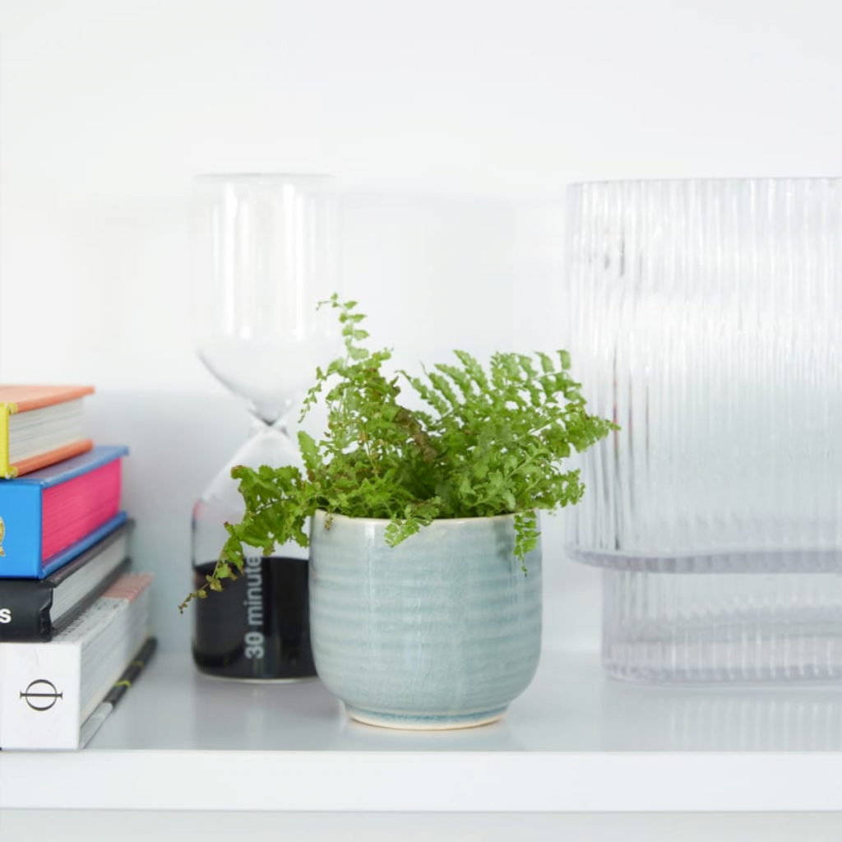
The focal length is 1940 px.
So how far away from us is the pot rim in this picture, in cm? 81.6
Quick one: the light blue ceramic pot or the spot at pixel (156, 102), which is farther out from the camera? spot at pixel (156, 102)
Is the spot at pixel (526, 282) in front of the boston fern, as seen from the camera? nope
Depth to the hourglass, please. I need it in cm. 93.2
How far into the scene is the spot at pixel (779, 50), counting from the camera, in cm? 98.5
